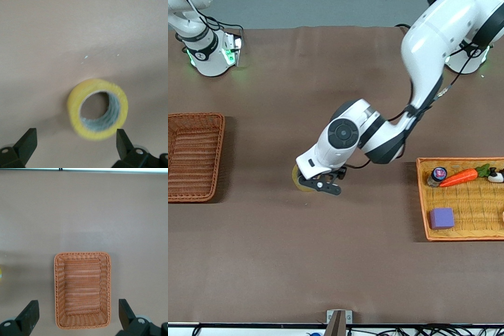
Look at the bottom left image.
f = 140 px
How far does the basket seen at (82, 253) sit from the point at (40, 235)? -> 8.4 in
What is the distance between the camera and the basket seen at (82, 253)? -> 23.6 in
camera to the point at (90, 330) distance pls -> 25.7 in
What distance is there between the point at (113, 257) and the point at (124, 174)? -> 15.7 in
